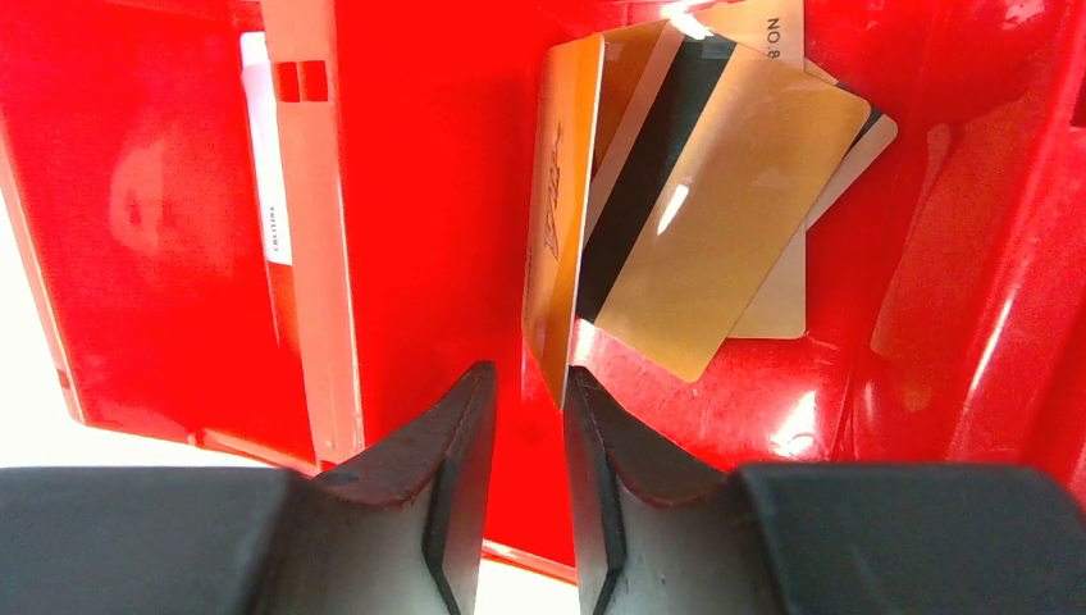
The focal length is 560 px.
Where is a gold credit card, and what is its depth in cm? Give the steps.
Location: (752, 127)
Opposite edges: (608, 332), (774, 60)
Size in pixels = sqrt((774 - 608)**2 + (332 - 60)**2) = 319 px
Real size ~ 8.4 cm
Distance = focal length * real size / size in pixels = 560 * 8.4 / 319 = 14.7 cm
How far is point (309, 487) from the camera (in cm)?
3.9
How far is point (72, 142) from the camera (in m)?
0.166
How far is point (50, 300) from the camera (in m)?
0.170
